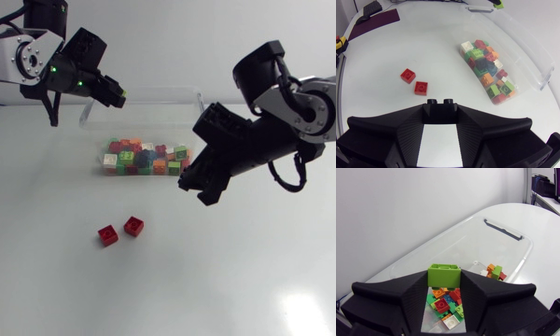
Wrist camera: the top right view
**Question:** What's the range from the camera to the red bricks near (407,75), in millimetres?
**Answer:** 293 mm

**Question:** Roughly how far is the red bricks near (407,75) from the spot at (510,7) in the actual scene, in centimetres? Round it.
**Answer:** 65 cm

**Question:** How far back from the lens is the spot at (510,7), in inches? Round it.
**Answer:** 17 in

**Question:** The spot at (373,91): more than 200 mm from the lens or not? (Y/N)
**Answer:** Y

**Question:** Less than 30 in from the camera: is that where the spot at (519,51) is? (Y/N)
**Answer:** Y

